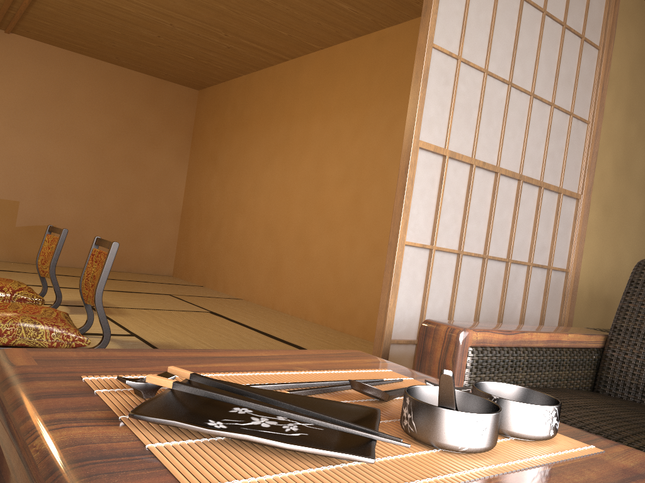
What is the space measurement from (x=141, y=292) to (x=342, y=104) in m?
2.54

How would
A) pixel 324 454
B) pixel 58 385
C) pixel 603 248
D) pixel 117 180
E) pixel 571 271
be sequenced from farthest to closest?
pixel 117 180 → pixel 603 248 → pixel 571 271 → pixel 58 385 → pixel 324 454

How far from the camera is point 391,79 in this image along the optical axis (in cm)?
442

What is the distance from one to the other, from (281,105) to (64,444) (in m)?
5.58

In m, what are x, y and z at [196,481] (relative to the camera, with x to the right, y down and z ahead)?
(-0.08, 0.14, 0.34)

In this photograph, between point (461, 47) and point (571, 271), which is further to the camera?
point (571, 271)

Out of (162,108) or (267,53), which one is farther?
(162,108)

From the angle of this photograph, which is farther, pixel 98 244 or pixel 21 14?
pixel 21 14

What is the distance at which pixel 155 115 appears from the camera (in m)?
7.11

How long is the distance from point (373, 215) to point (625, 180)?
2134 millimetres

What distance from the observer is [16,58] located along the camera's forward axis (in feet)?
20.1

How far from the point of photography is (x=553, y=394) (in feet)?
4.02

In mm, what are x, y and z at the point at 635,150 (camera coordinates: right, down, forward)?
(1419, -464, 2534)

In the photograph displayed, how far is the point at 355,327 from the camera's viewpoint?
4.43 metres

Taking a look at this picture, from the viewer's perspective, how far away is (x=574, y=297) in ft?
7.23

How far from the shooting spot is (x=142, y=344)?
3.01 meters

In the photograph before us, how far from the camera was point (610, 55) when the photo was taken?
2.20 m

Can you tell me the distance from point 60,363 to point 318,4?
4.22 metres

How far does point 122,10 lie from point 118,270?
10.6 ft

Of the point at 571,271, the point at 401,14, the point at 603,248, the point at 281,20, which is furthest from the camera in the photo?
the point at 281,20

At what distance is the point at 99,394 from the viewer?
0.48 metres

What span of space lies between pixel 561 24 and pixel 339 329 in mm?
3040

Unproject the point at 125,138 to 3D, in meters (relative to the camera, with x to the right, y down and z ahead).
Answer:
(-2.44, -1.42, 6.92)
